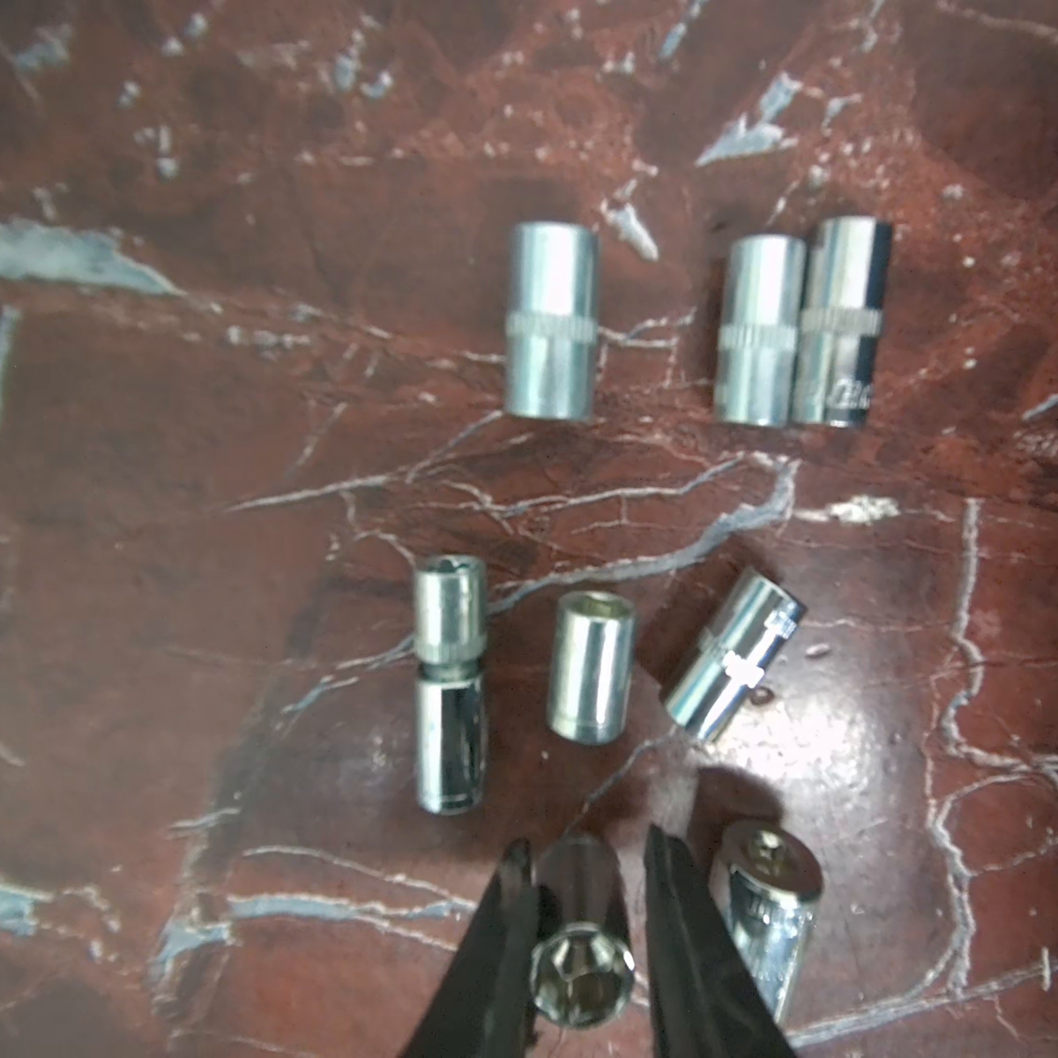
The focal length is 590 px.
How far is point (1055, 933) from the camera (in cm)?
11.7
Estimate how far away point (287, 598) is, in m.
0.096
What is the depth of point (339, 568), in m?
0.095
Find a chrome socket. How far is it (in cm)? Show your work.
Pixel: (756, 622)
Edge pixels: (681, 726), (780, 587)
Size in pixels = √((780 − 681)² + (726 − 587)²) = 171 px
Real size ≈ 2.5 cm
Distance from the camera = focal length × real size / size in pixels = 590 × 2.5 / 171 = 8.6 cm
